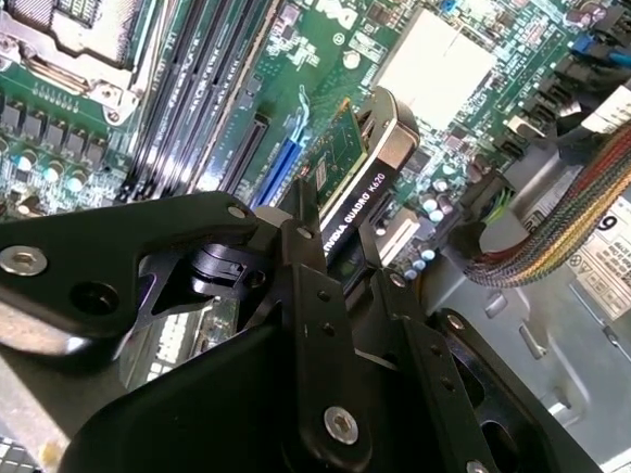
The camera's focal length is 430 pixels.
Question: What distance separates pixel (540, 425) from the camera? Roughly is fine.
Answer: 90 millimeters

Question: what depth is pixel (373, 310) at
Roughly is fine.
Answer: 114 millimeters

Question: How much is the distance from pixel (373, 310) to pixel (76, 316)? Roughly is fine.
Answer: 73 millimeters

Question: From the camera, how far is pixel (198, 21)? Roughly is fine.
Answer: 193 millimeters

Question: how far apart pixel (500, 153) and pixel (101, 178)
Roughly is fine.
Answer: 223 millimeters

